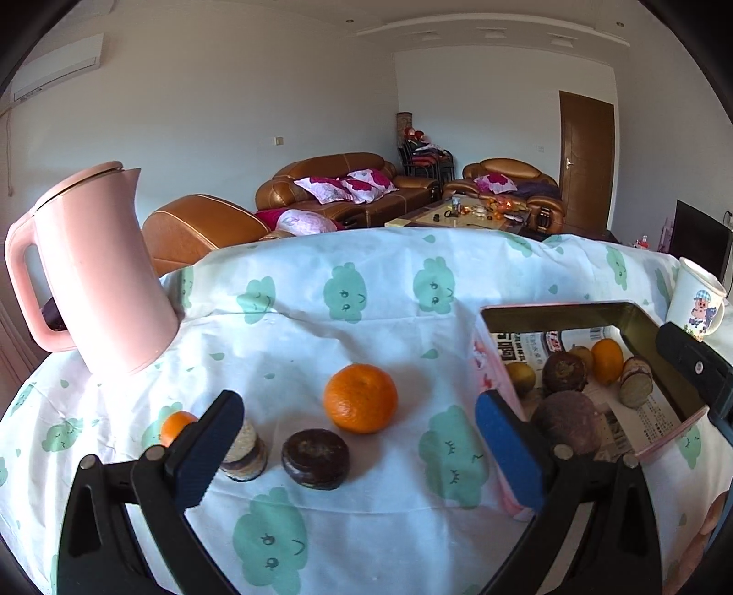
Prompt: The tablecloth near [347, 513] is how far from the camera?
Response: Approximately 124mm.

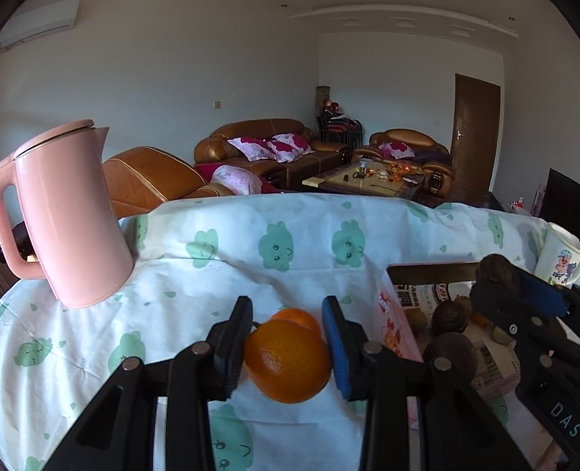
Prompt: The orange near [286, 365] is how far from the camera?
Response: Approximately 80mm.

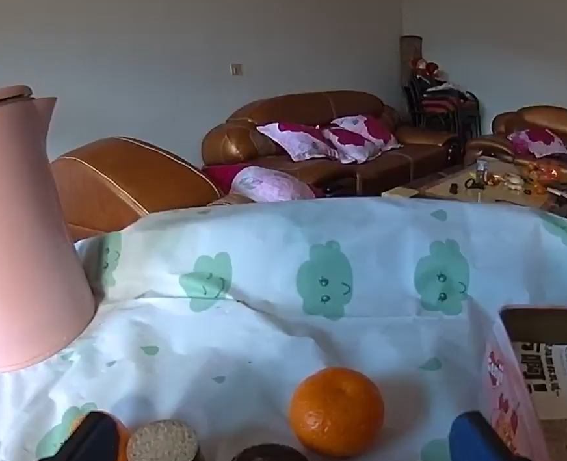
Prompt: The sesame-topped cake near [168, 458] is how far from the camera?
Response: Approximately 146mm.

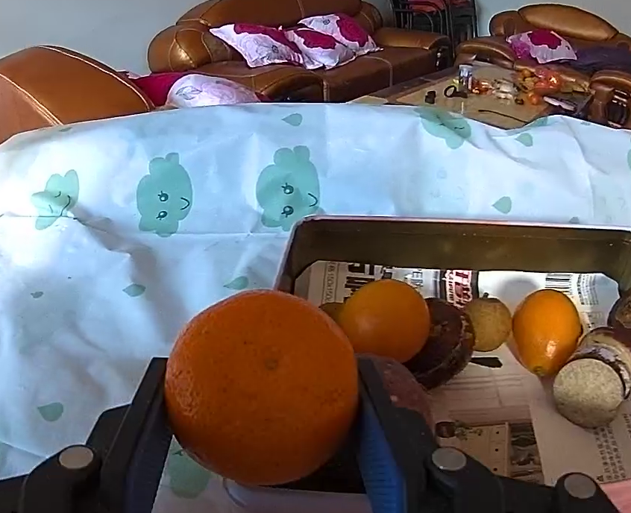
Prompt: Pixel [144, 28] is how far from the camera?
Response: Approximately 2304mm.

